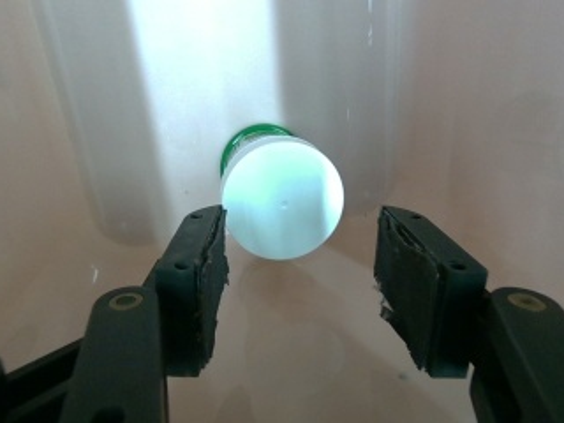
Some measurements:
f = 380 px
Hey, which is nearer the camera, the surface at [305, 215] or the surface at [321, 140]?
Answer:
The surface at [305, 215].
How far is the small white-capped green-labelled bottle seen at [282, 200] from me, looking through this camera? (Unit: m)
Answer:
0.118 m.
For the log: distance between the surface at [261, 113] and the small white-capped green-labelled bottle seen at [282, 200]? (Unit: m)
Answer:
0.060 m.
need distance the surface at [247, 201] to the surface at [499, 282]
(Unit: m)
Answer:
0.175 m.
